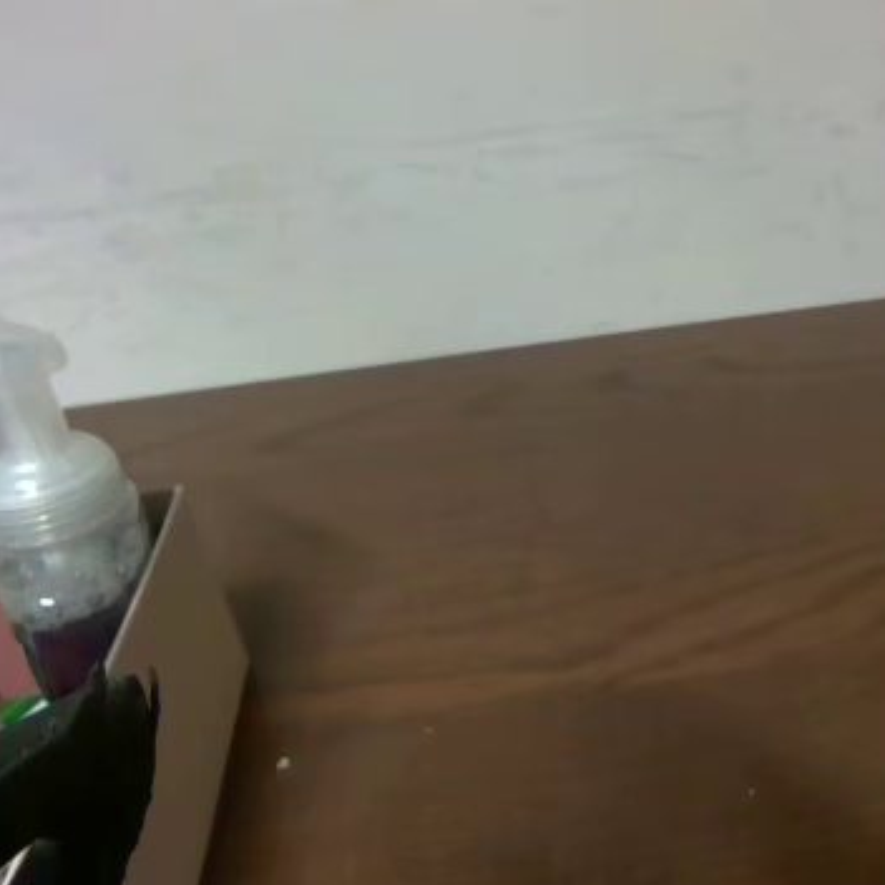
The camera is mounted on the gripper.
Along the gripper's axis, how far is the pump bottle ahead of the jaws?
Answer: 5 inches.
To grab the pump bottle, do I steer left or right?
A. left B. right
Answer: A
